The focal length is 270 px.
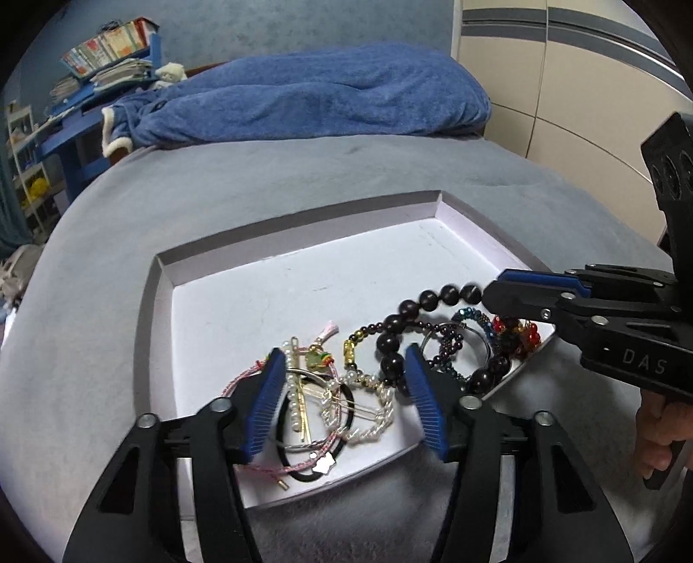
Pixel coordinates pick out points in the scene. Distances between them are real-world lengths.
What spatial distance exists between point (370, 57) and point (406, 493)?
3.961 feet

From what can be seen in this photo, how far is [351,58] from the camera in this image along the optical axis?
30.33 inches

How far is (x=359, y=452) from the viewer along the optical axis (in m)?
0.12

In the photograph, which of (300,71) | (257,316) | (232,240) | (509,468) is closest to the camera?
(509,468)

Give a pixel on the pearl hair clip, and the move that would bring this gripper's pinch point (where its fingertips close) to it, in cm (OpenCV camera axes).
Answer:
[368, 411], offset (1.2, 3.2, 0.2)

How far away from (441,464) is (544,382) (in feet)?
0.33

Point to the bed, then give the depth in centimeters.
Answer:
(216,182), 38.2 centimeters

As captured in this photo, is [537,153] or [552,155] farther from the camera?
[537,153]

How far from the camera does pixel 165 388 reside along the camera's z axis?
0.403 feet

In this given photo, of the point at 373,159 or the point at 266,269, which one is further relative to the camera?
the point at 373,159

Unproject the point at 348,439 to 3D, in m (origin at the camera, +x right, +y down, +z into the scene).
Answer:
(0.001, 0.078, 0.120)

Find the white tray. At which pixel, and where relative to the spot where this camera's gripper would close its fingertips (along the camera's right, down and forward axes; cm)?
[302,242], offset (-3.9, -7.4, 10.3)

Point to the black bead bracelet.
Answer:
(390, 341)

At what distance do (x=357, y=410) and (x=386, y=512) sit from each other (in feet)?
0.20

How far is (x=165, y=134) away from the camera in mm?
574

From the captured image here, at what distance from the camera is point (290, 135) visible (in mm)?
709

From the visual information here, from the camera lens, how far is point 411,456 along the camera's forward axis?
11.5 cm

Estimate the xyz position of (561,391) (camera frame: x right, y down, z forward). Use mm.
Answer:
(154, 75, 134)

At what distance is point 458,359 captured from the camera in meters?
0.16

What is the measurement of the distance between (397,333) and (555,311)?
0.316 feet

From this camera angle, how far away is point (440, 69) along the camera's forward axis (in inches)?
27.19
